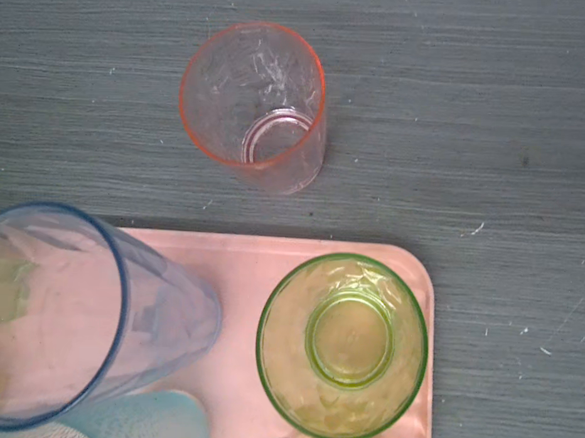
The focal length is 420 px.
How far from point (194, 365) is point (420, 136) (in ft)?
0.742

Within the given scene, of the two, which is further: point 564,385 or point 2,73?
point 2,73

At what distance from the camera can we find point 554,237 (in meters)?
0.275

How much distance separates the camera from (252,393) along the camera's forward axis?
0.294m

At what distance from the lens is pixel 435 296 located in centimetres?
28.4

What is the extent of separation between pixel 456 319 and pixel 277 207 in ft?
0.496

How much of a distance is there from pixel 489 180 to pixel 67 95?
0.345 metres

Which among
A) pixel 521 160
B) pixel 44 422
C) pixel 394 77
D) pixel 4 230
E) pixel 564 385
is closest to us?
pixel 44 422

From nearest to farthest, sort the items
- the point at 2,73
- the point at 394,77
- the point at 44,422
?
the point at 44,422 → the point at 394,77 → the point at 2,73

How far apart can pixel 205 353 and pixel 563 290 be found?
25.0 centimetres

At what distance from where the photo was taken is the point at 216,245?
320 mm

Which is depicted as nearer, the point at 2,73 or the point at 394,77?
the point at 394,77

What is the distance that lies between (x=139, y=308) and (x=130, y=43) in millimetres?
272

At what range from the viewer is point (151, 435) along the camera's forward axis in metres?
0.217

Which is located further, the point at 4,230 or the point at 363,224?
the point at 363,224

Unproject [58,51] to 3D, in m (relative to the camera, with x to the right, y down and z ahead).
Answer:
(-0.193, -0.133, 0.392)

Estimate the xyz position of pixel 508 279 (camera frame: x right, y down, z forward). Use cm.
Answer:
(15.3, 4.0, 27.6)

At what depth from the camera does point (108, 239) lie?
18.1 cm

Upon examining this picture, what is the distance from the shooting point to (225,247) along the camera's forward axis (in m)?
0.319

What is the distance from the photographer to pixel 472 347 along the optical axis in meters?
0.272

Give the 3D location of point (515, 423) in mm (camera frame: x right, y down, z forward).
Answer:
(147, 127, 256)

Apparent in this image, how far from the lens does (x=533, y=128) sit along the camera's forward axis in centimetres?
29.5

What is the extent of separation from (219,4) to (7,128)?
0.644 ft
